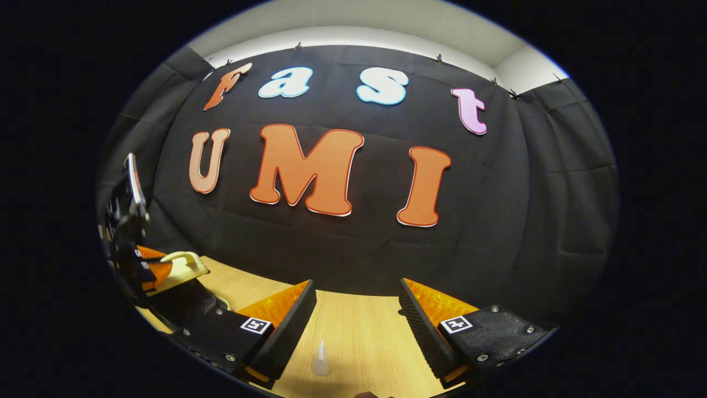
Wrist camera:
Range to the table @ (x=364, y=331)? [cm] 46.7 cm
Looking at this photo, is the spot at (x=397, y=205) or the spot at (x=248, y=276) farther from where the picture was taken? The spot at (x=248, y=276)
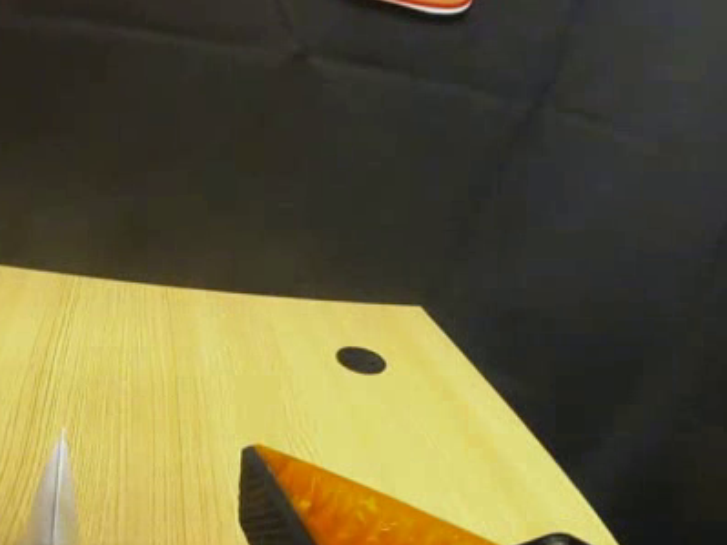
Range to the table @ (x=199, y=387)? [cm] 50.3 cm
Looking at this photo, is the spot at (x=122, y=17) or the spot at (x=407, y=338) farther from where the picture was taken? The spot at (x=407, y=338)
